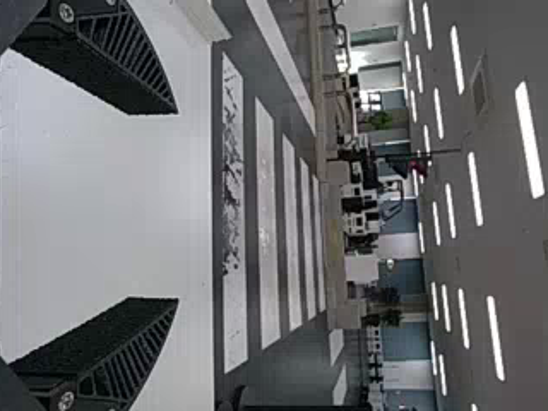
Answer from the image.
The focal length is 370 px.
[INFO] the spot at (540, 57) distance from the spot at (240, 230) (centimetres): 330
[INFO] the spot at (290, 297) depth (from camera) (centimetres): 406
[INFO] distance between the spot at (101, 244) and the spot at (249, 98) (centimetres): 304
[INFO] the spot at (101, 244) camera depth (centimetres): 42
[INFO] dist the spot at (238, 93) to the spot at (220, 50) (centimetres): 39
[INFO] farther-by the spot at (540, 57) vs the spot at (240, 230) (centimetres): 50
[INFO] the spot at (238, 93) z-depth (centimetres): 305
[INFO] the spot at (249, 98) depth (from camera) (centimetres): 329
